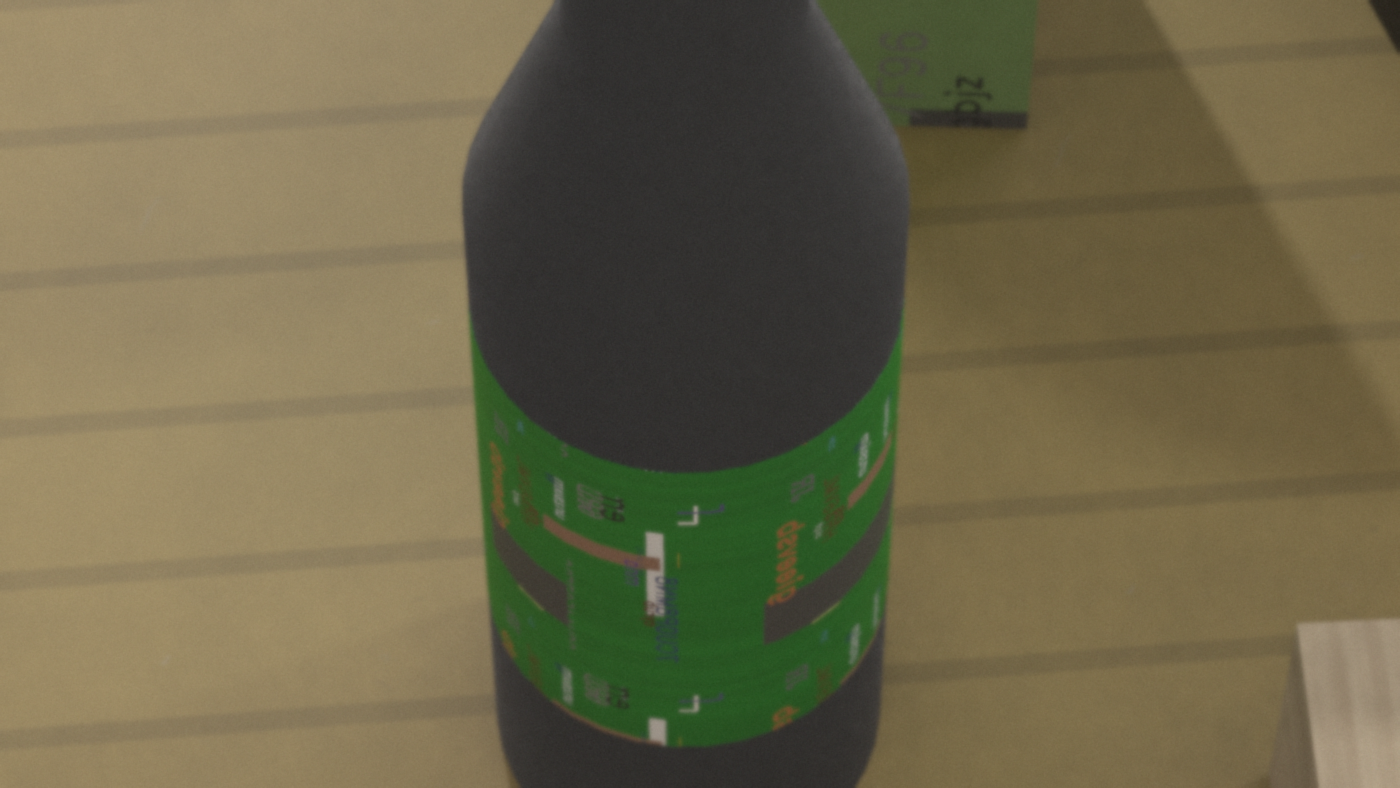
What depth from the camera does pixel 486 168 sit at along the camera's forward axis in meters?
0.684

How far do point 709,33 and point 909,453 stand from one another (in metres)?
0.205

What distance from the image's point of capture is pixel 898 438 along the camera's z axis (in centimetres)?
83.6

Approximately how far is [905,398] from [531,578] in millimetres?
120

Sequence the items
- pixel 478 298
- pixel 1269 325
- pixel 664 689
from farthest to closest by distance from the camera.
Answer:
pixel 1269 325
pixel 664 689
pixel 478 298

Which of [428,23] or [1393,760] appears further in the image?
[428,23]

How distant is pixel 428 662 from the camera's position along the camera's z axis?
813 mm

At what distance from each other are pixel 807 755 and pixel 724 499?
82mm

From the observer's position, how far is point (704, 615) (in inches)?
28.66

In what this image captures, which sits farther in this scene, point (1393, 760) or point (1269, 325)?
point (1269, 325)

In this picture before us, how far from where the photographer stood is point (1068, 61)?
2.878 feet

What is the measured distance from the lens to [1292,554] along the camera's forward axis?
2.704 feet

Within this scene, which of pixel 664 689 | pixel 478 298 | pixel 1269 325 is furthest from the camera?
pixel 1269 325

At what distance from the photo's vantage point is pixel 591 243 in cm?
66.8

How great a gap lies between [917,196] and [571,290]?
197 mm

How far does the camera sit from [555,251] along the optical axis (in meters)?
0.672

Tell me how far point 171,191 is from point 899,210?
0.209m

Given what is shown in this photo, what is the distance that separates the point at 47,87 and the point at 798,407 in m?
0.228

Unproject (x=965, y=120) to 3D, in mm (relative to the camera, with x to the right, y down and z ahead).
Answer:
(44, -46, 867)

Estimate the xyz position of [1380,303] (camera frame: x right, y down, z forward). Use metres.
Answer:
(0.112, -0.015, 0.850)

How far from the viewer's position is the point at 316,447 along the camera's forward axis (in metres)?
0.835

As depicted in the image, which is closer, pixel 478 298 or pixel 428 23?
pixel 478 298

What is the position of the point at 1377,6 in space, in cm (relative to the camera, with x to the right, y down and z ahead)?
(11.5, -6.6, 88.0)
